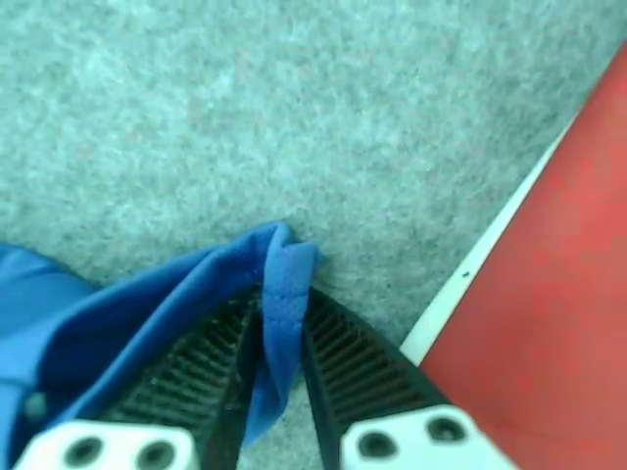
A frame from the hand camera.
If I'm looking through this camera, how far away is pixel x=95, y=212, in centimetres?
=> 11.0 centimetres.
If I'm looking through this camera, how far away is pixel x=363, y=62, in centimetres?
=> 10.3 centimetres.
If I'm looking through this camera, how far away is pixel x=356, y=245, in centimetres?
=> 11.5 centimetres.
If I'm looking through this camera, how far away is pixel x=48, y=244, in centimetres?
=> 11.3 centimetres.
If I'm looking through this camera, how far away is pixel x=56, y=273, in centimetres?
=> 11.5 centimetres.
